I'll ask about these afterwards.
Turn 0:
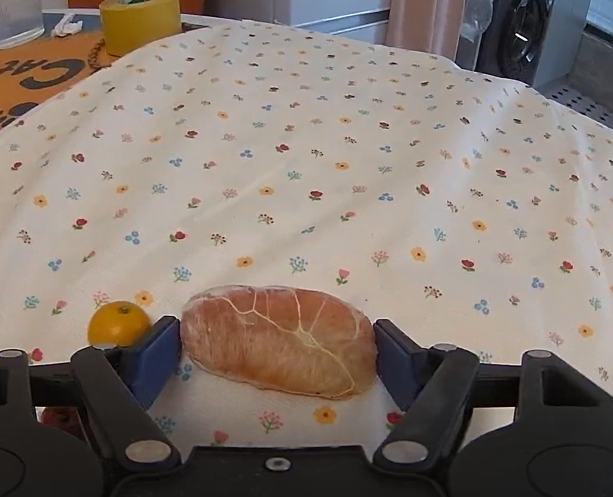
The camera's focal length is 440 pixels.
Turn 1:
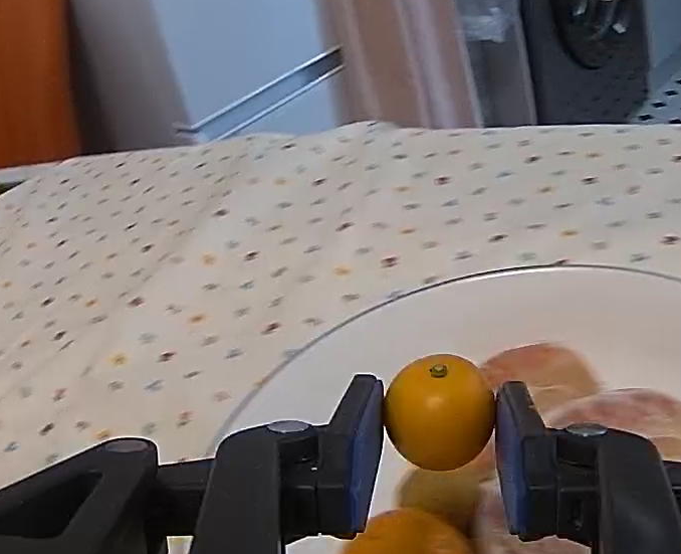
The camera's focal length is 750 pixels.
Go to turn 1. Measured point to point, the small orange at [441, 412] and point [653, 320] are 150 millimeters apart.
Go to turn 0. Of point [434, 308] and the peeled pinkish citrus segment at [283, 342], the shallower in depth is the peeled pinkish citrus segment at [283, 342].
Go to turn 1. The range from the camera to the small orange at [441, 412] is 131 millimeters.
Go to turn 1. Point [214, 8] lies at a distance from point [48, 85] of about 282 millimeters.
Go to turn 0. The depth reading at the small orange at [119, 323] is 141 millimeters.
